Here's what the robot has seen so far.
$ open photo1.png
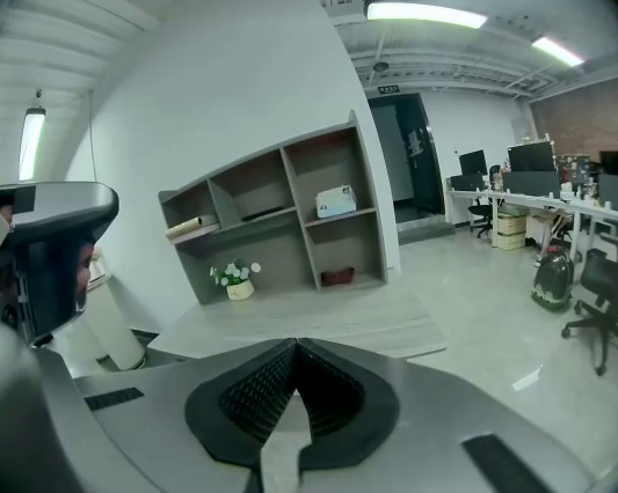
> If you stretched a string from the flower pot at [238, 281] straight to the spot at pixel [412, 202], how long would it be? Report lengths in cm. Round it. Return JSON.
{"estimate_cm": 377}
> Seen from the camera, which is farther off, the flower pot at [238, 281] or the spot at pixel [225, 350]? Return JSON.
{"estimate": "flower pot at [238, 281]"}
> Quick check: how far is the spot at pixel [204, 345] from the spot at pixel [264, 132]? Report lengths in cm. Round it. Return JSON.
{"estimate_cm": 80}
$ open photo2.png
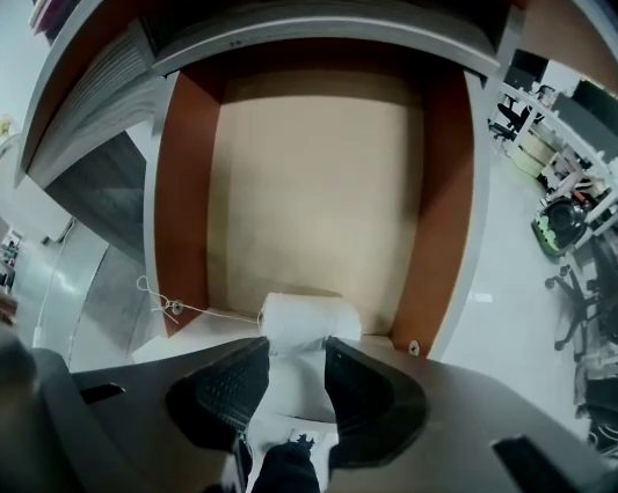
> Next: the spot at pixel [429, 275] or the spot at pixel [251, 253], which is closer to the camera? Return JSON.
{"estimate": "spot at pixel [429, 275]"}
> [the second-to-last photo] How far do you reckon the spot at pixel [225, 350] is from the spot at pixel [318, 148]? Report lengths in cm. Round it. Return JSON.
{"estimate_cm": 74}
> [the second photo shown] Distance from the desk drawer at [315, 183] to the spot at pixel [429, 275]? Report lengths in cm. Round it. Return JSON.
{"estimate_cm": 10}
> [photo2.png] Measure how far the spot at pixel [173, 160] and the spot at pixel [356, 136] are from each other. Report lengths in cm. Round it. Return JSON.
{"estimate_cm": 13}
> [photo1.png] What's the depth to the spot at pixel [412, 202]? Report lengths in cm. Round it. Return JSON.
{"estimate_cm": 333}
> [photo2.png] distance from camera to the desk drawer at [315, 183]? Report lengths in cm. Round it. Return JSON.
{"estimate_cm": 13}
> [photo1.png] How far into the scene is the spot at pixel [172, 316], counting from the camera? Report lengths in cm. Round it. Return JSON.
{"estimate_cm": 99}
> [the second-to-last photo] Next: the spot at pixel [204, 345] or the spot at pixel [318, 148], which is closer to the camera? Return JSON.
{"estimate": "spot at pixel [204, 345]"}
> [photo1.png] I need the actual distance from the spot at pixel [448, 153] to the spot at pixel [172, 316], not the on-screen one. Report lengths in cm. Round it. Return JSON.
{"estimate_cm": 420}
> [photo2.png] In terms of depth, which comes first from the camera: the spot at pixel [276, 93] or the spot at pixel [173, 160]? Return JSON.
{"estimate": "spot at pixel [173, 160]"}
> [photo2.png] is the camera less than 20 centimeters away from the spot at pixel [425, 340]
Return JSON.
{"estimate": true}
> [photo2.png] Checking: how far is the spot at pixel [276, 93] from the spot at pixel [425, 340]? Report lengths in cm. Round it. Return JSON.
{"estimate_cm": 22}
